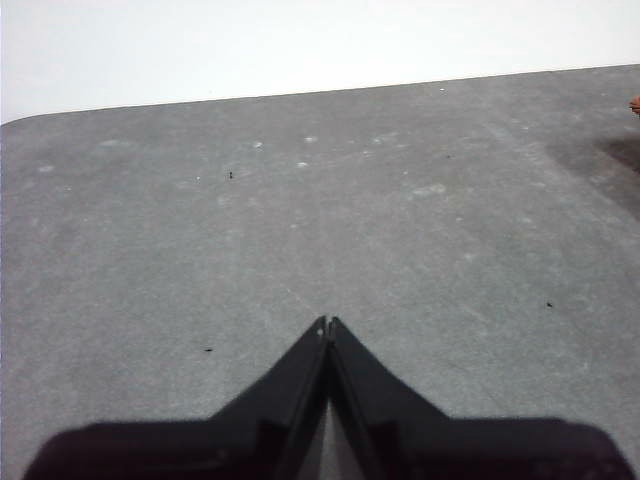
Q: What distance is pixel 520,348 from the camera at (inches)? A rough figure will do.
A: 10 inches
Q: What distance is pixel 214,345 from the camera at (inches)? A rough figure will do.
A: 11 inches
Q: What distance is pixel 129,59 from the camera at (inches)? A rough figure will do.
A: 25 inches
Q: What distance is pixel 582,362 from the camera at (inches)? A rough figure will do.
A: 10 inches
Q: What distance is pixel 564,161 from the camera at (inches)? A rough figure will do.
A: 18 inches
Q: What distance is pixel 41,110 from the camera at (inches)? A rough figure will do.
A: 26 inches
